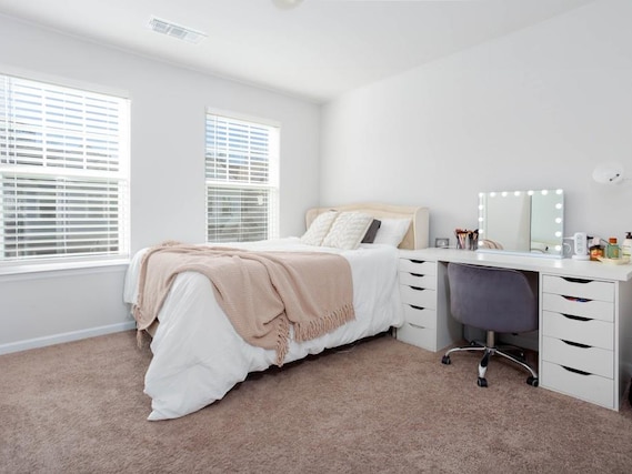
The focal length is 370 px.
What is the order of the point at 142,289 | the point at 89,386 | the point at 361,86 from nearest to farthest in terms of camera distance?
the point at 89,386 < the point at 142,289 < the point at 361,86

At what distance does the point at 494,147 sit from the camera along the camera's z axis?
301 cm

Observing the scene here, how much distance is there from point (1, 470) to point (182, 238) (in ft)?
7.64

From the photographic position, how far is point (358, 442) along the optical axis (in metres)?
1.66

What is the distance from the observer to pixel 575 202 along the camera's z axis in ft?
8.40

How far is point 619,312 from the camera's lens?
74.2 inches

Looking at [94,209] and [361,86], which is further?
[361,86]

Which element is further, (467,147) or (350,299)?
(467,147)

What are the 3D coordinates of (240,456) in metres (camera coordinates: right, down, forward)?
(-0.31, 0.92, 1.55)

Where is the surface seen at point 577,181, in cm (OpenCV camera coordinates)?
(181, -38, 255)

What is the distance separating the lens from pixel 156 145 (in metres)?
3.42

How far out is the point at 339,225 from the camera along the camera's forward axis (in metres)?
3.38

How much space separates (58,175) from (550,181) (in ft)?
12.4

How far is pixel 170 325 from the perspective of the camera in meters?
1.91

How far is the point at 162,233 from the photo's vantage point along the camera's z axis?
349 cm

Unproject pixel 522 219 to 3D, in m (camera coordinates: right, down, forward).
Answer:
(1.56, -0.13, 2.78)

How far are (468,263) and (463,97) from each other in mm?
1605

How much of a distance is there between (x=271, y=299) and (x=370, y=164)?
2.34m

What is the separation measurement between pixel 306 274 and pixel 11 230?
2274 mm

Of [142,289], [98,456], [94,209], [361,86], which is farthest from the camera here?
[361,86]

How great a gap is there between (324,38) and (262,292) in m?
2.12

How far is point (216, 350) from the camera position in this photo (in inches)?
76.4

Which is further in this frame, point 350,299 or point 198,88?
point 198,88
